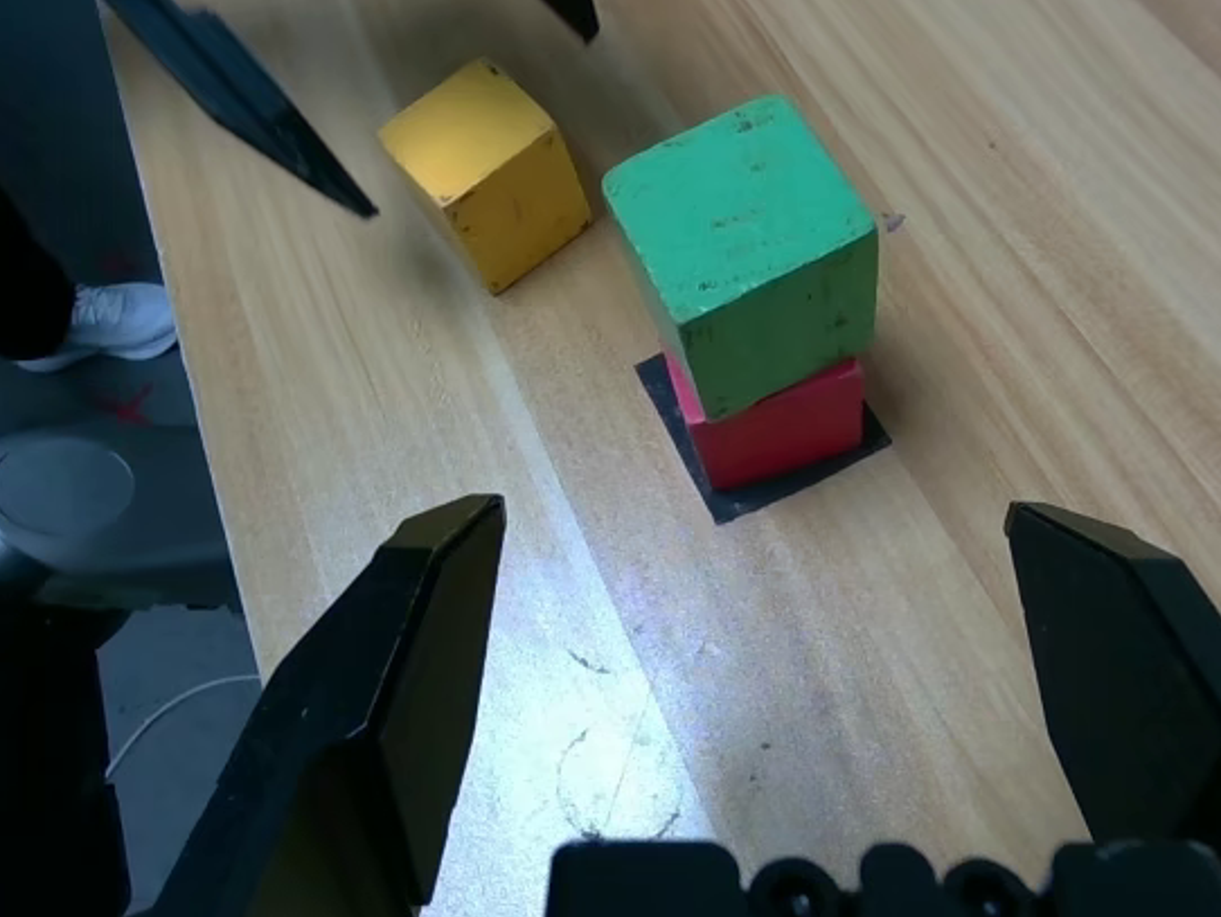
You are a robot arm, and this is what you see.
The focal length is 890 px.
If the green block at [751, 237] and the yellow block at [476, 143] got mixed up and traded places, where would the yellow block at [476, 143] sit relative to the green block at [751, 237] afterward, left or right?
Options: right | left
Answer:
right
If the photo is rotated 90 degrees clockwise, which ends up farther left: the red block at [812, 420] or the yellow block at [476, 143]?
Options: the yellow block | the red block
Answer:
the red block
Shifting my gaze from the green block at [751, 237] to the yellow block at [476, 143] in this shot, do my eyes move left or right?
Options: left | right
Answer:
left
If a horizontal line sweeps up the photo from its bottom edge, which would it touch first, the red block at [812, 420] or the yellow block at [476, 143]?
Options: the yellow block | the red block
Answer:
the red block
